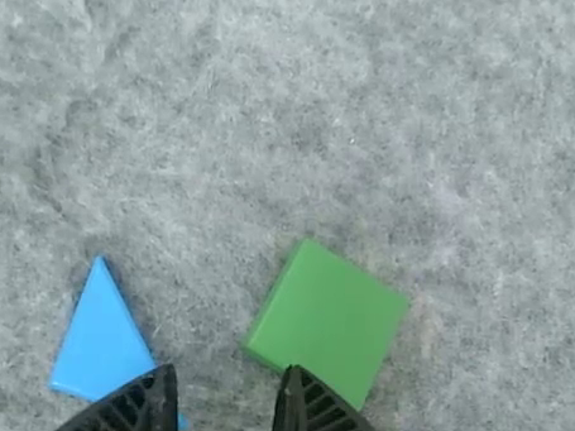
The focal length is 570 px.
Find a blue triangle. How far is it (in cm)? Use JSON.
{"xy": [102, 344], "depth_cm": 14.0}
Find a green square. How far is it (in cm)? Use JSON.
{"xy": [326, 320], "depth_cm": 15.3}
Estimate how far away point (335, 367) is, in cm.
15.1
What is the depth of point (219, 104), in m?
0.167
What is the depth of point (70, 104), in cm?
15.5
